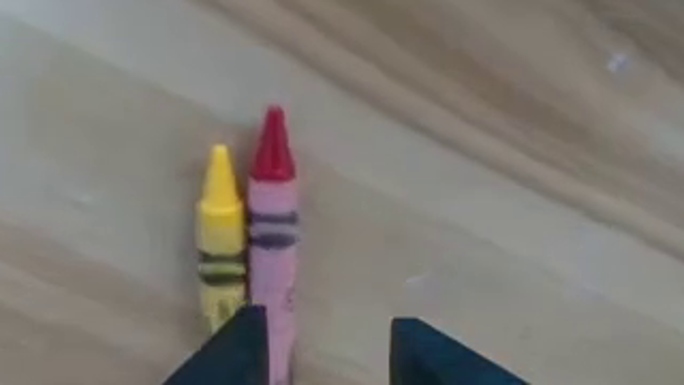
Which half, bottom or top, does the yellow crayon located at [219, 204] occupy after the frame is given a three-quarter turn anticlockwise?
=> top
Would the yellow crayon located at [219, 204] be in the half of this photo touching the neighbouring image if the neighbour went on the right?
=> no
